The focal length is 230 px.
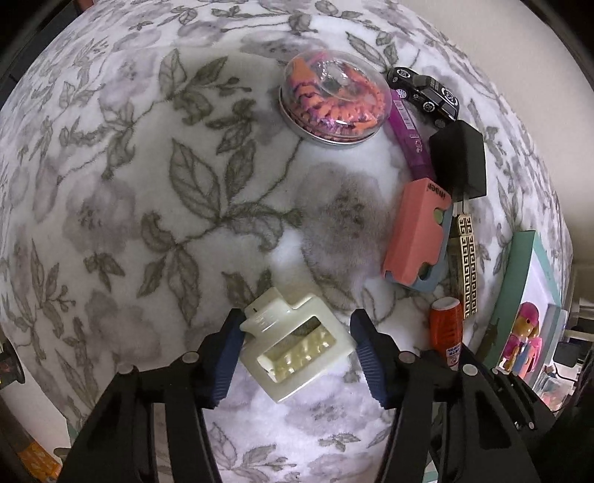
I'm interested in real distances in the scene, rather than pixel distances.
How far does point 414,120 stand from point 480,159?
2.52 inches

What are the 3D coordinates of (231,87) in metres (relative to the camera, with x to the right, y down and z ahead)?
(-0.045, -0.116, 0.121)

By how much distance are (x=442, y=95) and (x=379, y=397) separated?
0.688 feet

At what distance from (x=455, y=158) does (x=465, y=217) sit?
46 mm

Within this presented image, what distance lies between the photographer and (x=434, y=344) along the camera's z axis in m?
0.138

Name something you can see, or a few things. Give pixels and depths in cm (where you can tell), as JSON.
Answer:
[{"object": "cream hair clip", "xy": [297, 346], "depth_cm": 11.1}, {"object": "floral blanket", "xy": [149, 223], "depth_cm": 11.5}, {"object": "round clear case", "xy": [334, 100]}]

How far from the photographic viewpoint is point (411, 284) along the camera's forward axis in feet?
0.399

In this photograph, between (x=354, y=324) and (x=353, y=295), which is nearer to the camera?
(x=354, y=324)

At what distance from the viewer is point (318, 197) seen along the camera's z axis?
0.131 m

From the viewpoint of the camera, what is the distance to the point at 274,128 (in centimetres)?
12.7

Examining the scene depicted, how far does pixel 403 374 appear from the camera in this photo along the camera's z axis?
0.069m

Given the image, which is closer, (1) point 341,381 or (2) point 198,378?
(2) point 198,378

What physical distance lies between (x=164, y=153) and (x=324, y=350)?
148 mm

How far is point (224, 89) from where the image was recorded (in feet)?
0.396

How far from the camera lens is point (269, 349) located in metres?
0.110

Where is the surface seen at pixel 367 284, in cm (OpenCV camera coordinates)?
(4.4, 1.8, 13.6)

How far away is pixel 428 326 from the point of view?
0.145 meters

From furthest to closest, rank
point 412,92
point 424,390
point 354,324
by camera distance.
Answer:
point 412,92 > point 354,324 > point 424,390
